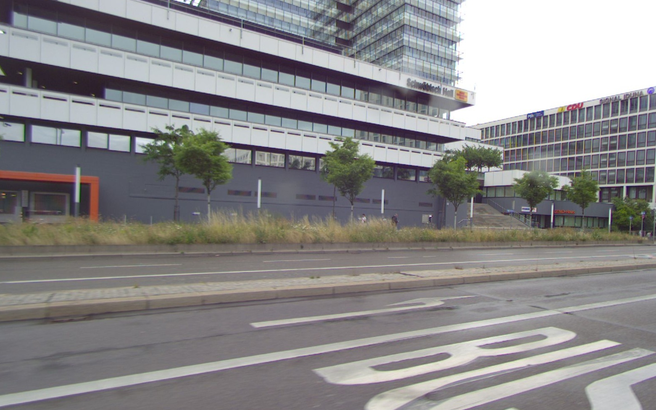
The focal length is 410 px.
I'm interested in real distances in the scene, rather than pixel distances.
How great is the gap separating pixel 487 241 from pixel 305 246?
14240mm

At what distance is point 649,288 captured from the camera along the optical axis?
9682mm

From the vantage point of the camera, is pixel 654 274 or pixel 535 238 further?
pixel 535 238

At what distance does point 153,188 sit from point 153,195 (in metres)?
0.62

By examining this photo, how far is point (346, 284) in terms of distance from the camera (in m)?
8.56

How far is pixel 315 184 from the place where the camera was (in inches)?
1790

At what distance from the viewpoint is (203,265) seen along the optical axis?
13002 mm

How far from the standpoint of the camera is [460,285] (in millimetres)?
9462

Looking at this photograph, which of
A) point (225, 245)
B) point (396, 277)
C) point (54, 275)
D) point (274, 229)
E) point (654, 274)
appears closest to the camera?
point (396, 277)

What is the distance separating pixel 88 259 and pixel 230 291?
9418mm

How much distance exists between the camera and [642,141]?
3050 inches

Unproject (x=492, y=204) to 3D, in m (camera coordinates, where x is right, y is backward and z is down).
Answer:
(27.36, -67.35, -0.05)

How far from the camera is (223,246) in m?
19.2

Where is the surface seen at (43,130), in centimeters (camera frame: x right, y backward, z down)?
(-2248, -3415, -563)

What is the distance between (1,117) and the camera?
33103mm

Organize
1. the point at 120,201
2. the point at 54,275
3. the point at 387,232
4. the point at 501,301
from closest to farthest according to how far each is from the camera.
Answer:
the point at 501,301, the point at 54,275, the point at 387,232, the point at 120,201

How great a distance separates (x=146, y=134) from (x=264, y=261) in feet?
96.2

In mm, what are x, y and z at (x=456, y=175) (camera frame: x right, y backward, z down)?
(9300, -29538, -2040)

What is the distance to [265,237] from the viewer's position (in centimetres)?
2056

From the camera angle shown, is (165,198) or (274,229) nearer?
(274,229)

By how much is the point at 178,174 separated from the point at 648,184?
83.4 m

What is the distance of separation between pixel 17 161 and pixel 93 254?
22972 millimetres

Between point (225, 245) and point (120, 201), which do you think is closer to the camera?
point (225, 245)
